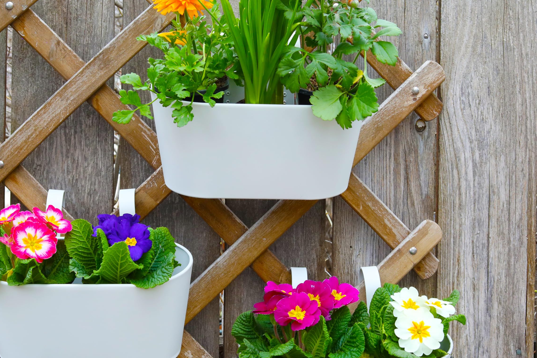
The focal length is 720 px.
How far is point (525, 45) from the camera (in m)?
1.10
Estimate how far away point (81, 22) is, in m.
1.07
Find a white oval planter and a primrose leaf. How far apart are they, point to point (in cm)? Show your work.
White oval planter: at (90, 323), depth ≈ 91.7 cm
Primrose leaf: at (156, 260), depth ≈ 93.1 cm
Gap in the image plane ≈ 11.4 cm
Depth gap = 93.1 − 91.7 = 1.4 cm
Total distance = √(gap in the image plane² + depth gap²) = √(11.4² + 1.4²) = 11.5 cm
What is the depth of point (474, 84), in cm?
109.4
